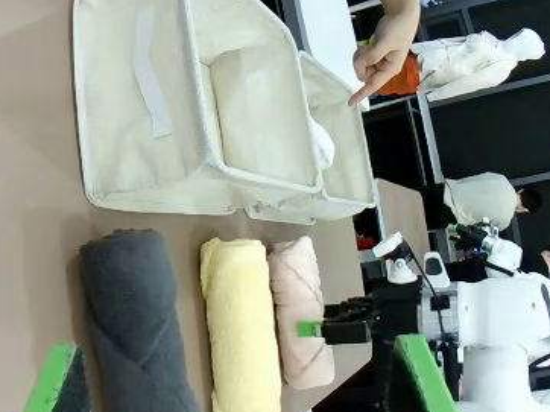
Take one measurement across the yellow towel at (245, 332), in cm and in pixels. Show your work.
Actual size ≈ 7.2 cm
Edge pixels: (210, 336), (274, 330)
Size in pixels = √((274 − 210)² + (336 − 330)²) = 64 px
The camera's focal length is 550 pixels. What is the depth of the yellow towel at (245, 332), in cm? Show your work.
Distance = focal length × actual size ÷ size in pixels = 550 × 7.2 ÷ 64 = 61.9 cm
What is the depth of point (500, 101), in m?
4.202
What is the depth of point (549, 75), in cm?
399.2
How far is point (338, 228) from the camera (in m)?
1.128
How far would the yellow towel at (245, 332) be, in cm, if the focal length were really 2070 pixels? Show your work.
Distance = focal length × actual size ÷ size in pixels = 2070 × 7.2 ÷ 64 = 232.9 cm
